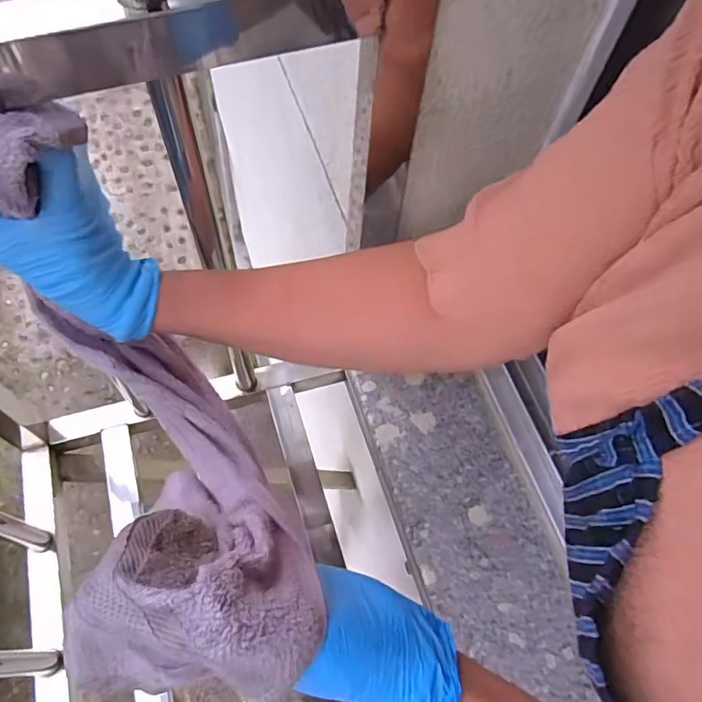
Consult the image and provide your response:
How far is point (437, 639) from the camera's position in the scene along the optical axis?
0.873 feet

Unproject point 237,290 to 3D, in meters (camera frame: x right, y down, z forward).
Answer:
(-0.082, -0.040, 0.369)

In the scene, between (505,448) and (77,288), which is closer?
(77,288)

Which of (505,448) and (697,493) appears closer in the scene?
(697,493)

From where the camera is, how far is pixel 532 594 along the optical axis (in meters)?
0.468

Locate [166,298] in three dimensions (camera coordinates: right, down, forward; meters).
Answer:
(-0.128, -0.034, 0.353)

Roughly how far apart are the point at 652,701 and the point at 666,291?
17.1 centimetres

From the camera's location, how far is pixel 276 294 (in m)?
0.370

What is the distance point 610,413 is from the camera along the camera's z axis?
25.6 cm

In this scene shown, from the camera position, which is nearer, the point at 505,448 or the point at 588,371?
the point at 588,371

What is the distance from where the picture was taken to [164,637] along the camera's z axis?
0.201m

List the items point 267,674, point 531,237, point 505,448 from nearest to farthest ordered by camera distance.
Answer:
1. point 267,674
2. point 531,237
3. point 505,448

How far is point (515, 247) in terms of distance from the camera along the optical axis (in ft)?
1.016

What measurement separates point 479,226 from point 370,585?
21.3 cm

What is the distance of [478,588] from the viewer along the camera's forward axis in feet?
1.549

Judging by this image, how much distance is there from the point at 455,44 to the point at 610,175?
0.120m

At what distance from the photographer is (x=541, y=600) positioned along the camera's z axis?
1.530 feet

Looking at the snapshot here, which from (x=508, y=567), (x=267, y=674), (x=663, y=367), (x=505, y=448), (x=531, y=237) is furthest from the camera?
(x=505, y=448)

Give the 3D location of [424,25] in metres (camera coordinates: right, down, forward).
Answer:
(0.043, -0.209, 0.381)

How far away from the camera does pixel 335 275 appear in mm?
368

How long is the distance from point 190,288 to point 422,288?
6.18 inches

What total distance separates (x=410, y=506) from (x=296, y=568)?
0.890 ft

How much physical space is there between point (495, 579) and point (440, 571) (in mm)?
49
